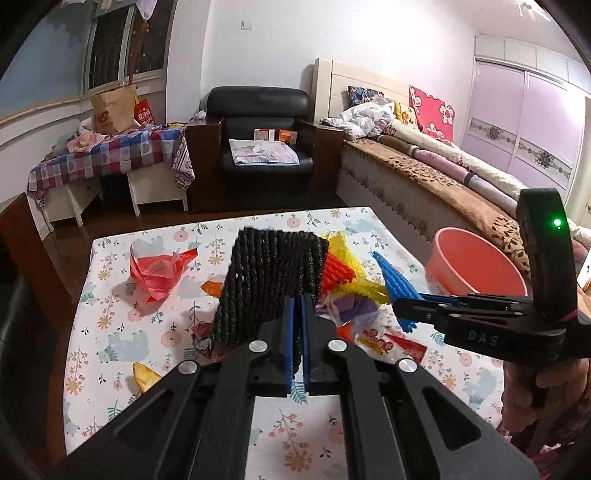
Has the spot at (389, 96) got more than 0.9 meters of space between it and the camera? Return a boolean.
true

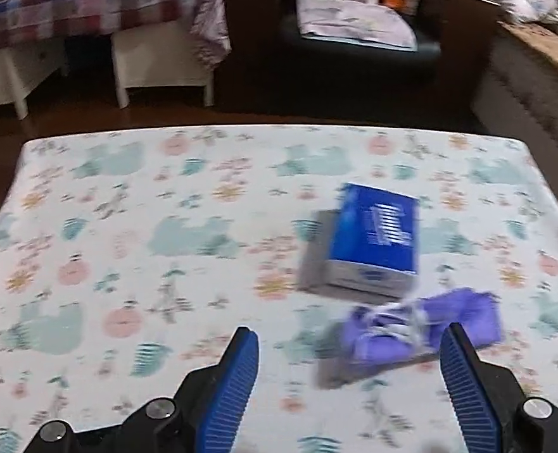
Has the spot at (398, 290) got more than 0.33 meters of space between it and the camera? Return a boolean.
false

